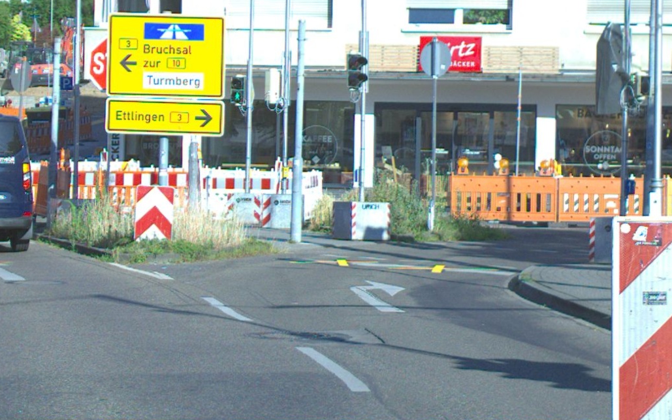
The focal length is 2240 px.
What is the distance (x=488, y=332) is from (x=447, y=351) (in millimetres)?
1820

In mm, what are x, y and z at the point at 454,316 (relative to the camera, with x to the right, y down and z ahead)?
(1075, 962, 20402)

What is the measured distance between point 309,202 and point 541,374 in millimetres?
25486

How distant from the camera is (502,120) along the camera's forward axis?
56.7 m

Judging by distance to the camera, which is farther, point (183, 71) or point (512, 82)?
point (512, 82)

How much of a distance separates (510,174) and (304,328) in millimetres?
27006

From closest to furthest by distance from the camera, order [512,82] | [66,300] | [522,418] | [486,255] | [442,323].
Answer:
[522,418], [442,323], [66,300], [486,255], [512,82]

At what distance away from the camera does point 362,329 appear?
752 inches

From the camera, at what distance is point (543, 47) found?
50509mm

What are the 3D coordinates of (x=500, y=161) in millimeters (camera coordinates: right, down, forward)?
(3974, -1173, 54130)

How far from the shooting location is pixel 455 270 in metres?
28.7

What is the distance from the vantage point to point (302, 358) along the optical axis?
628 inches

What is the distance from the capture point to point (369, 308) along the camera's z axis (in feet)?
70.7

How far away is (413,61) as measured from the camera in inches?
2006

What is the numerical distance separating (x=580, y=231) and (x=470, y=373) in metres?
25.7

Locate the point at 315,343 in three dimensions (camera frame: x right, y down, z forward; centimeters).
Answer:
(-16, 105, 1775)

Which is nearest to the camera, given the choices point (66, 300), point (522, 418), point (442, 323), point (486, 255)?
point (522, 418)

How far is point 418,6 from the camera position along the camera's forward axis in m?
52.2

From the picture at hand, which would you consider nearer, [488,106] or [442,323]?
[442,323]

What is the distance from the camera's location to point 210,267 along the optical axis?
2827 cm

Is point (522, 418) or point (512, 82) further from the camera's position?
point (512, 82)

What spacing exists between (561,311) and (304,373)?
23.9 feet

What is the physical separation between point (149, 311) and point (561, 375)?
6545 millimetres
